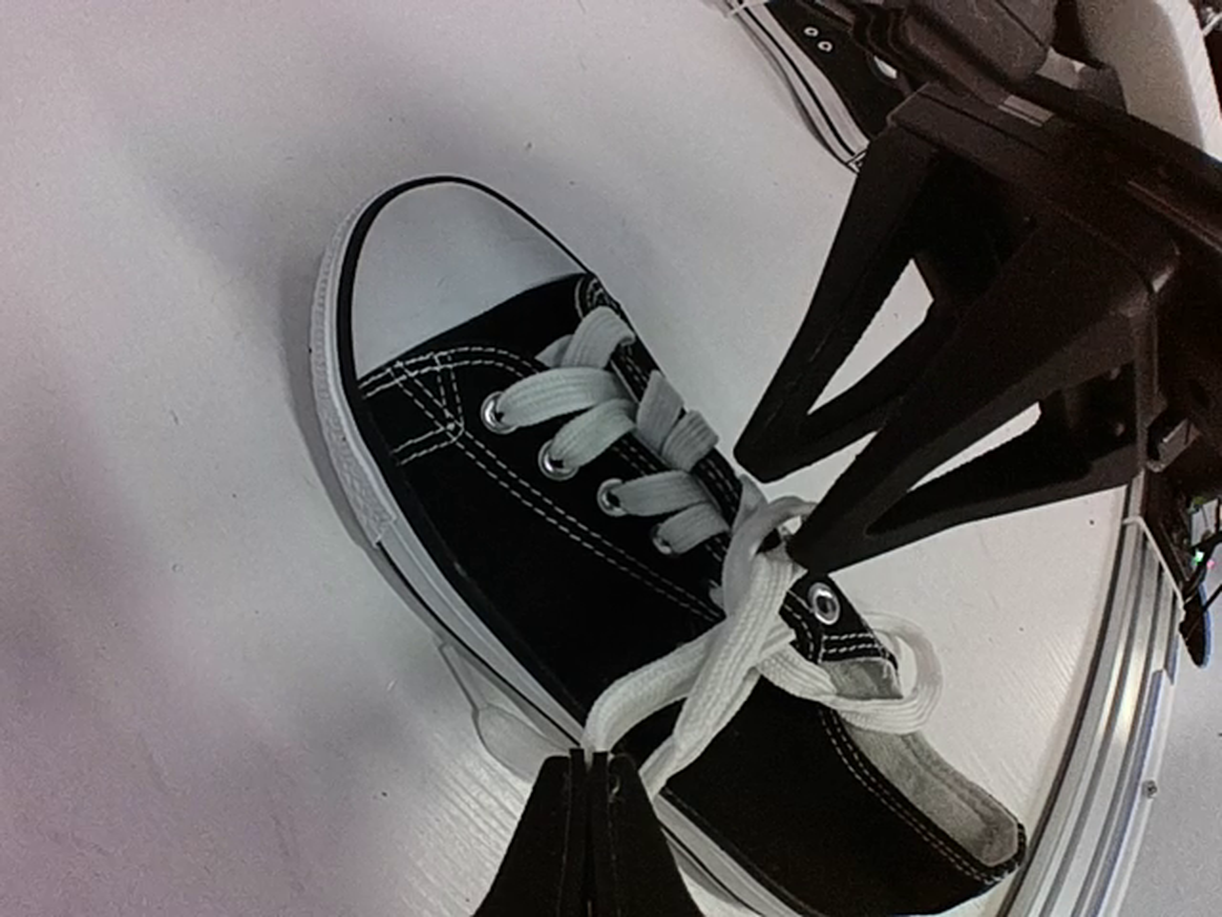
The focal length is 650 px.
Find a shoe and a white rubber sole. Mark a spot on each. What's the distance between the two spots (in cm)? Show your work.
Shoe: pixel (527, 472), depth: about 14.8 cm
White rubber sole: pixel (707, 864), depth: about 14.4 cm
Difference across the image: about 11.2 cm
Depth difference = 14.8 - 14.4 = 0.4 cm
Total distance = sqrt(difference across the image^2 + depth difference^2) = sqrt(11.2^2 + 0.4^2) = 11.2 cm
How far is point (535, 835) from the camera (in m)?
0.068
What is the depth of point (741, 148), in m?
0.308
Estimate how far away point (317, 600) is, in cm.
15.0
